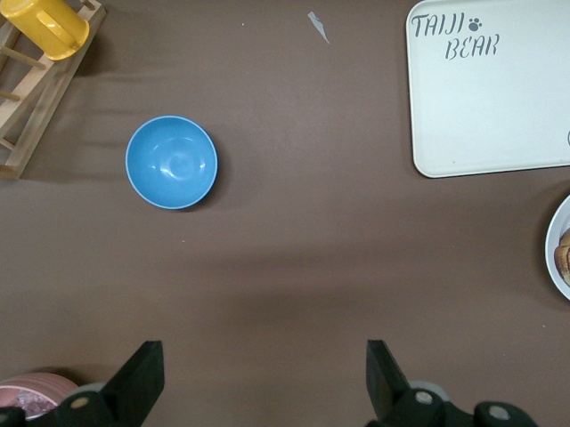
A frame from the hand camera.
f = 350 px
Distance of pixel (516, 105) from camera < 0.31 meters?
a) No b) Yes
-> a) No
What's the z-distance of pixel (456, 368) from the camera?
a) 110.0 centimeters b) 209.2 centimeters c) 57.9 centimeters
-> c) 57.9 centimeters
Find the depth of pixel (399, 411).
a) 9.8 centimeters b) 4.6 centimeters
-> a) 9.8 centimeters
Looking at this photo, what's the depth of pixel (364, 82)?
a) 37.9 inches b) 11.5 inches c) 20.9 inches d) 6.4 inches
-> c) 20.9 inches
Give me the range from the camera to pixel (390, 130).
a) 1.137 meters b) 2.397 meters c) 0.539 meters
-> c) 0.539 meters
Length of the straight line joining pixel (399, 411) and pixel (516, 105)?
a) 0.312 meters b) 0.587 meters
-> b) 0.587 meters
